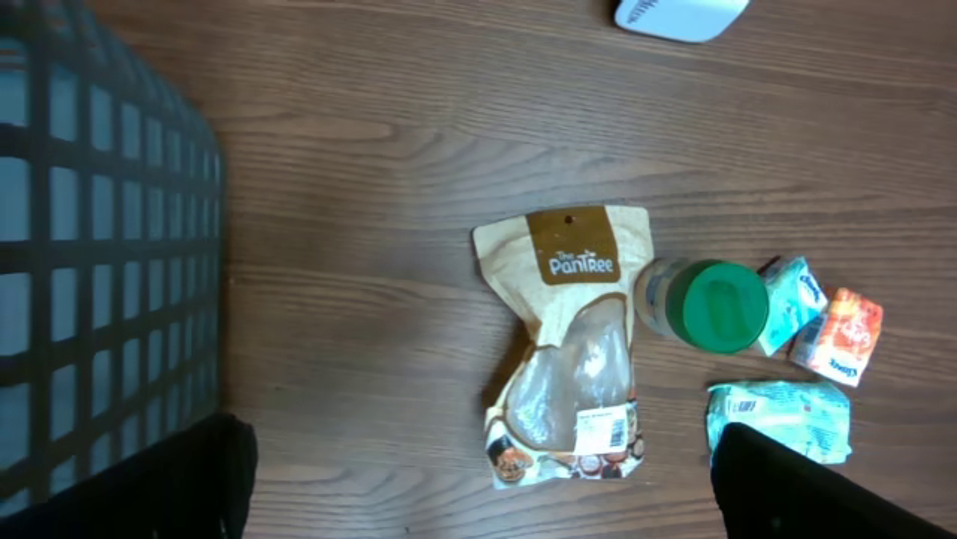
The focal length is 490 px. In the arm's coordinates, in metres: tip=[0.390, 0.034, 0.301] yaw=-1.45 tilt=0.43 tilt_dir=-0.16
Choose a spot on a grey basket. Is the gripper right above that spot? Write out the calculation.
Grey basket: at (111, 157)
Where the gripper would land: (432, 294)
Error right in the picture ≈ -0.139 m
Error up in the picture ≈ 0.074 m
Picture right, in the arm's axes = (cos(yaw), sin(yaw)) = (cos(-1.45), sin(-1.45)) = (0.121, -0.993)
Picture up, in the arm's axes = (-sin(yaw), cos(yaw)) = (0.993, 0.121)
Move = error right * picture right + error up * picture up = -0.139 * (0.121, -0.993) + 0.074 * (0.993, 0.121) = (0.057, 0.147) m
Goal = tip + move = (0.390, 0.034) + (0.057, 0.147) = (0.447, 0.181) m
Distance to move = sqrt(0.057^2 + 0.147^2) = 0.158 m
Lined up (within 0.02 m)? 0.158 >= 0.02, so no
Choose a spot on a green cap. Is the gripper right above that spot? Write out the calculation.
Green cap: at (715, 301)
Where the gripper would land: (432, 294)
Error right in the picture ≈ 0.196 m
Error up in the picture ≈ 0.002 m
Picture right, in the arm's axes = (cos(yaw), sin(yaw)) = (cos(-1.45), sin(-1.45)) = (0.121, -0.993)
Picture up, in the arm's axes = (-sin(yaw), cos(yaw)) = (0.993, 0.121)
Move = error right * picture right + error up * picture up = 0.196 * (0.121, -0.993) + 0.002 * (0.993, 0.121) = (0.026, -0.194) m
Goal = tip + move = (0.390, 0.034) + (0.026, -0.194) = (0.416, -0.160) m
Distance to move = sqrt(0.026^2 + (-0.194)^2) = 0.196 m
Lined up (within 0.02 m)? 0.196 >= 0.02, so no
